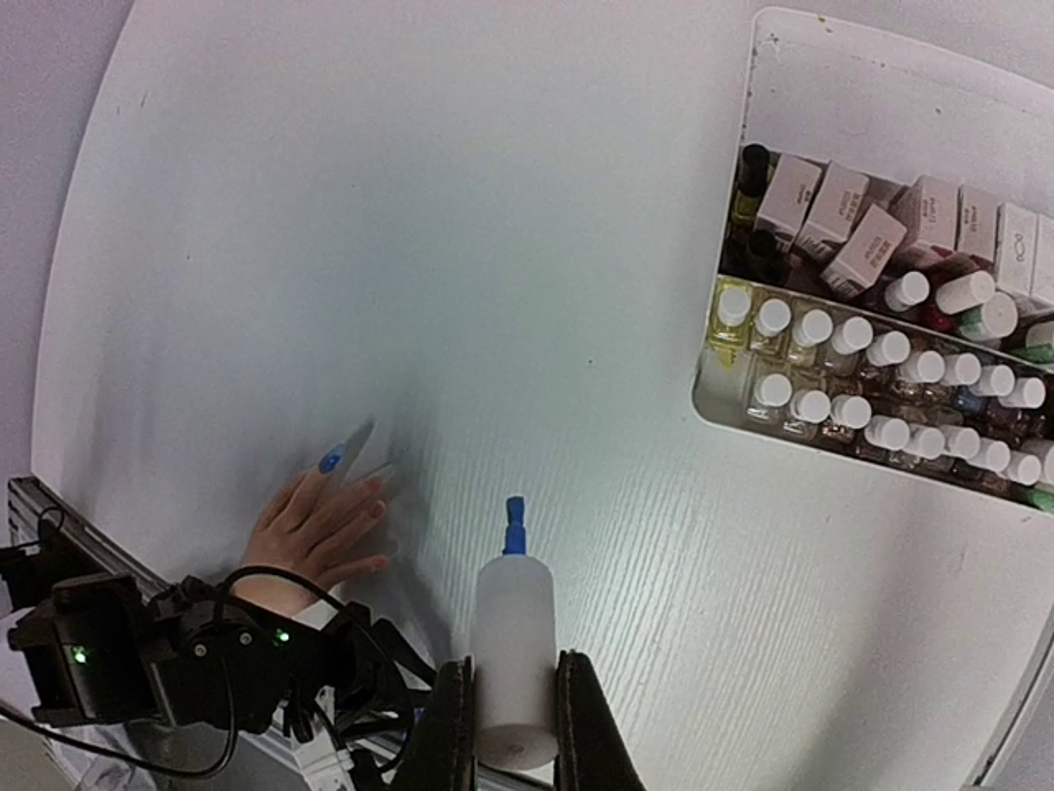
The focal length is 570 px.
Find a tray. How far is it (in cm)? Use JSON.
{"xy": [873, 99], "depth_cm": 28.2}
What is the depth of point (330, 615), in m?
0.348
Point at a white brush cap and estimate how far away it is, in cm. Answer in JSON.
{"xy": [514, 618], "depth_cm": 9.7}
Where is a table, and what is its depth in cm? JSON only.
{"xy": [494, 248], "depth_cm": 37.0}
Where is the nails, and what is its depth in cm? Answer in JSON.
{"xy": [331, 463], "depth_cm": 36.5}
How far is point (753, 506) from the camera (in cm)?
31.7
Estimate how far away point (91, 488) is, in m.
0.542
